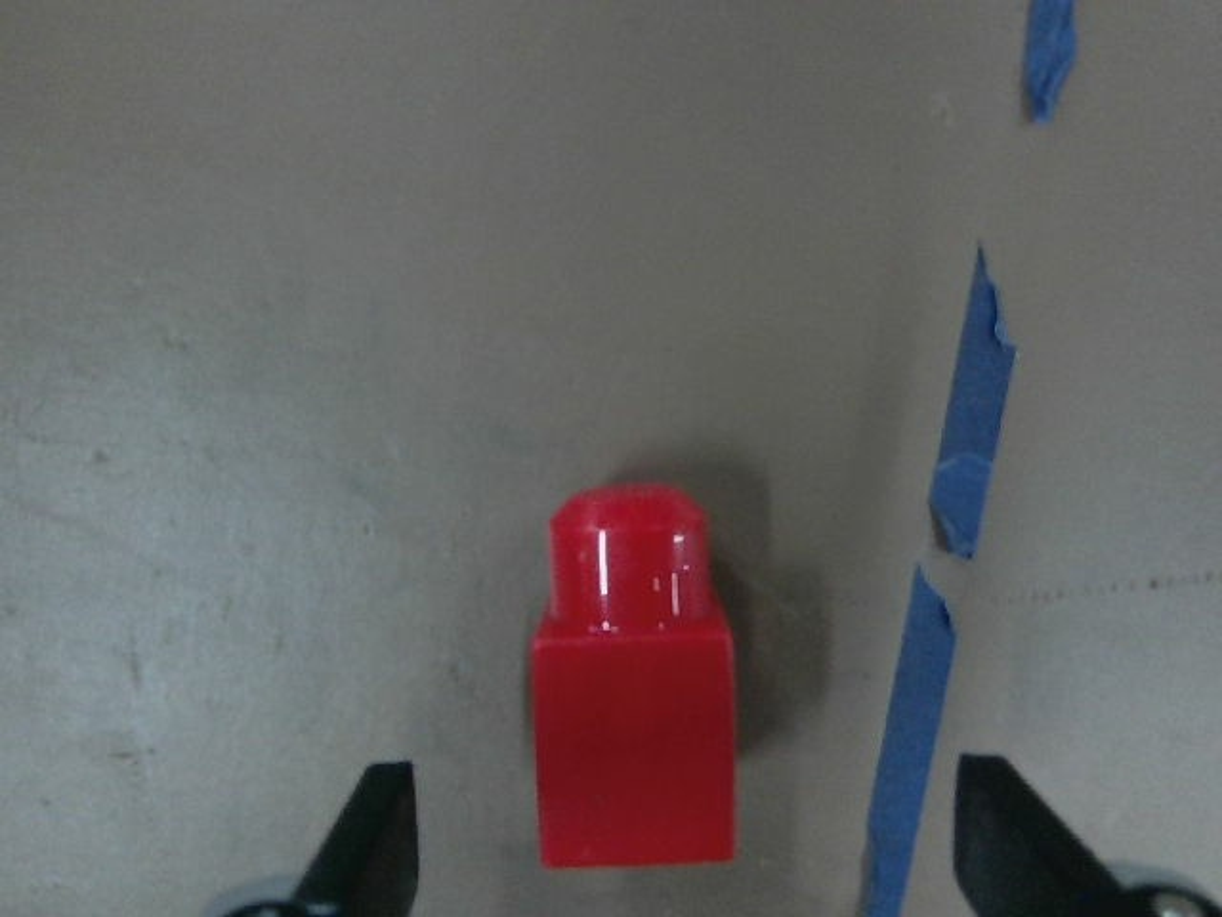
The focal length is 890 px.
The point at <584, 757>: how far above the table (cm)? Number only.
3.2
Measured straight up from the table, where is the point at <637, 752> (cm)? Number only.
3.2
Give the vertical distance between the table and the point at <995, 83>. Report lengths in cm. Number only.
0.0
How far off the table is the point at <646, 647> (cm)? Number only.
3.2
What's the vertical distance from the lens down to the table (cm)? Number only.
16.2
